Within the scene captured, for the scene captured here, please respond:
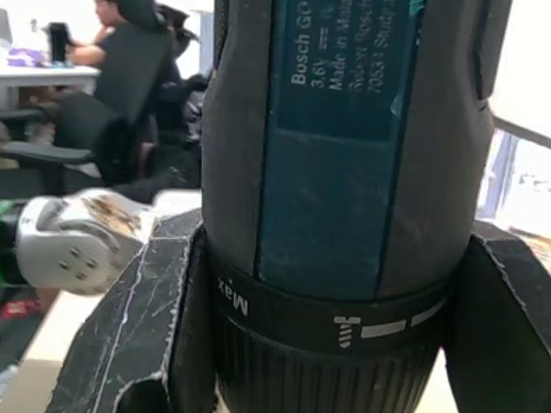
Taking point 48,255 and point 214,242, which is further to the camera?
point 48,255

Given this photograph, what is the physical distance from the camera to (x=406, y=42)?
56 millimetres

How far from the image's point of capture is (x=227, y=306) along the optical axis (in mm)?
78

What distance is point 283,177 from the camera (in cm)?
6.4

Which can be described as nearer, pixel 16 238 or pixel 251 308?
pixel 251 308

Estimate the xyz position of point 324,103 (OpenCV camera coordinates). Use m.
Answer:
(0.006, -0.011, 0.060)

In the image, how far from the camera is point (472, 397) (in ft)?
0.26

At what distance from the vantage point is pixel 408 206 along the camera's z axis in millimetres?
64

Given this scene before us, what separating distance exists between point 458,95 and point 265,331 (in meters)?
0.04

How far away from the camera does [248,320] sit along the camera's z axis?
75 mm

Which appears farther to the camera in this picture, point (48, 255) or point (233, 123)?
point (48, 255)

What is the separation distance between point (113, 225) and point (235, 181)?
30.0cm

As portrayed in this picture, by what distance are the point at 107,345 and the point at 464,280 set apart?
0.05 metres

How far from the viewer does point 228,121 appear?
0.07 m

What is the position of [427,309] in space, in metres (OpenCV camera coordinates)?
(0.021, 0.014, 0.074)

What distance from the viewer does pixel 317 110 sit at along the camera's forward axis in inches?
2.37

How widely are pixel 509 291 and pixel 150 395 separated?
0.04 meters

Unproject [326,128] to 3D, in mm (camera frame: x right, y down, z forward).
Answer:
(6, -9, 61)

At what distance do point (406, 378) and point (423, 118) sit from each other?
41 millimetres

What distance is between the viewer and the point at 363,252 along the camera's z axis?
0.215 ft
